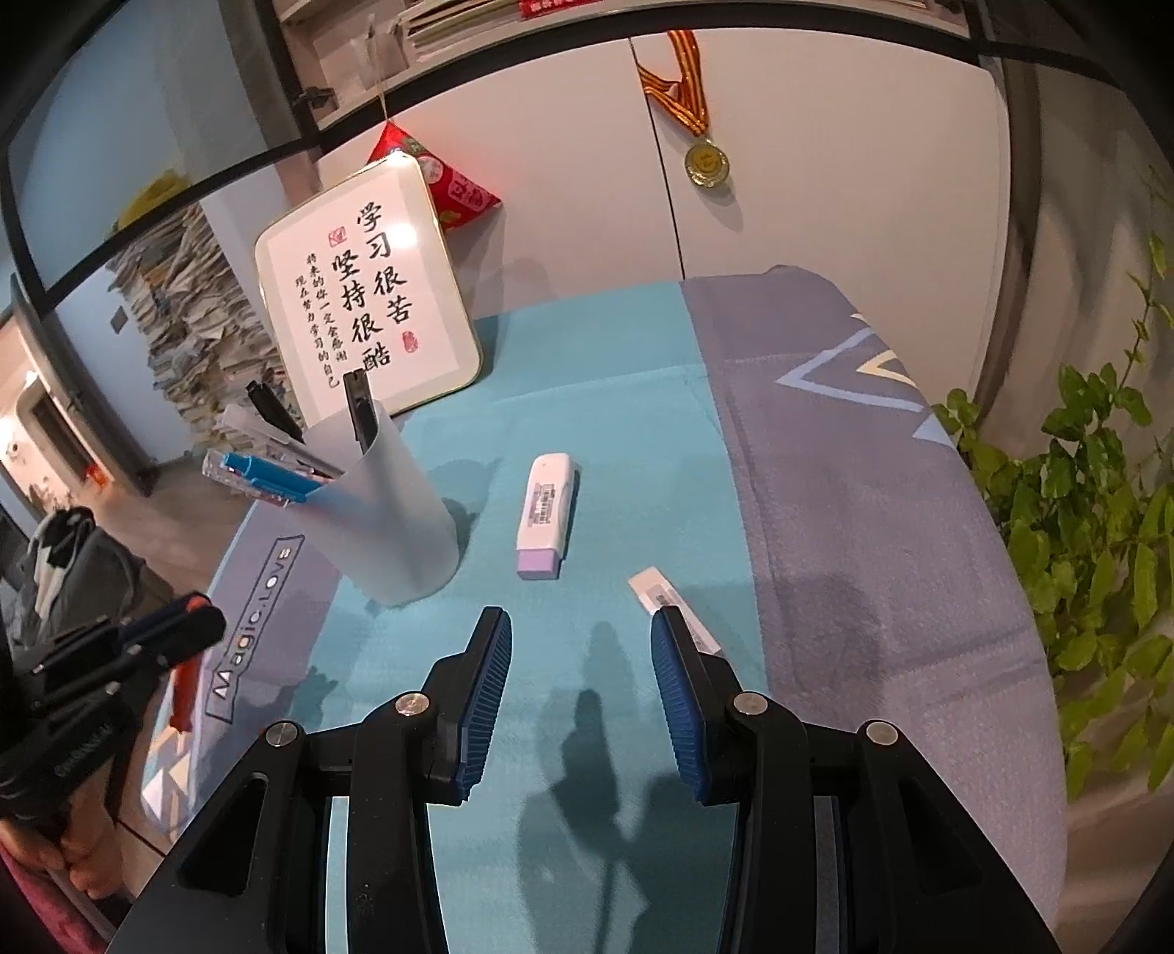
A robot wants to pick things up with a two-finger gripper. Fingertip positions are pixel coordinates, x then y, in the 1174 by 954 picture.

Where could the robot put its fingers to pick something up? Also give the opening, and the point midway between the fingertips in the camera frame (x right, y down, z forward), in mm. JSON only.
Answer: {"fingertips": [[519, 490], [588, 545]], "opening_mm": 64, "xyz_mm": [-18, 8, 250]}

